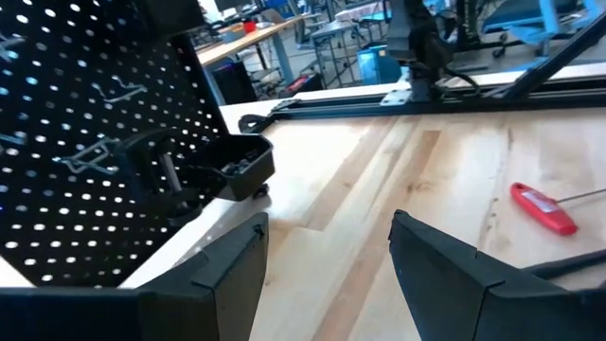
Prompt: Which is closer to the camera if you compare the surface at (243,204) and the surface at (588,241)?
Response: The surface at (588,241)

Prompt: How far off is the surface at (360,116) from whoever took this picture, in millimeters? Write numbers in words.
Response: Six hundred forty-six millimetres

Prompt: So how far away from us is the surface at (521,216) in this picture, in millimeters? Write numbers in words.
Response: Three hundred seventeen millimetres

Prompt: Measure the straight-line distance from the surface at (243,204) to the surface at (521,216). Measure in millimeters. Write numbers in words.
Response: Three hundred seventy millimetres

Prompt: Is the surface at (363,230) at less than 700 millimetres from the camera? Answer yes or no.
Response: Yes

Prompt: Determine the distance from the surface at (96,195) to the surface at (360,116). Measure in millimeters. Write numbers in words.
Response: Four hundred eighty-five millimetres

